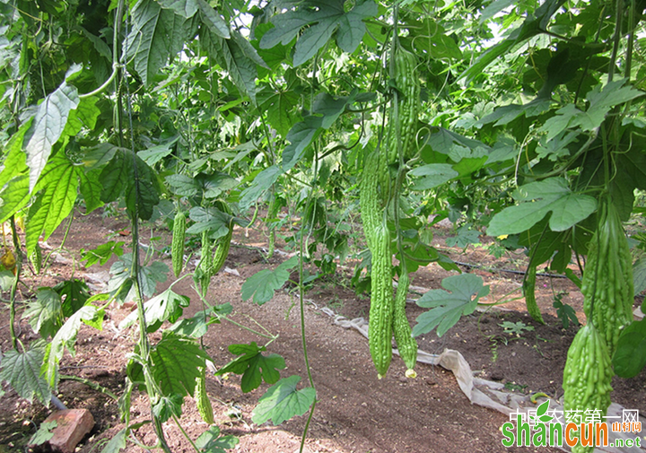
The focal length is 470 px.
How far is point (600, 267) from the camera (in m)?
0.624
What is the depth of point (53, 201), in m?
0.830
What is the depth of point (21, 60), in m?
1.020
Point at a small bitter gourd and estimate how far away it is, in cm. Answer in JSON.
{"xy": [608, 278], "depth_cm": 62.1}
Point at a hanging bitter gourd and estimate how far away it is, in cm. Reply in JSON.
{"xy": [380, 301], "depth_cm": 76.0}
